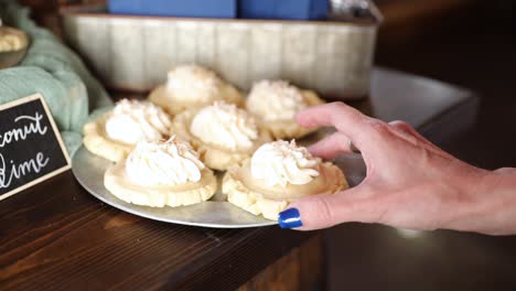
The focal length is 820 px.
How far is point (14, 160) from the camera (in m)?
0.586
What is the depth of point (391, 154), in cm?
52.8
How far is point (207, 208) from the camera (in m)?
0.559
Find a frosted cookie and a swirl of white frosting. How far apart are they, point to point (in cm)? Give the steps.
Frosted cookie: pixel (279, 179), depth: about 56.8 cm
Swirl of white frosting: pixel (163, 163), depth: about 56.6 cm
Gap in the image plane: about 8.0 cm
Depth gap = 56.8 - 56.6 = 0.2 cm
Distance = sqrt(gap in the image plane^2 + depth gap^2) = sqrt(8.0^2 + 0.2^2) = 8.0 cm
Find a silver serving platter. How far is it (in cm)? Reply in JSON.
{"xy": [200, 211], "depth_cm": 55.6}
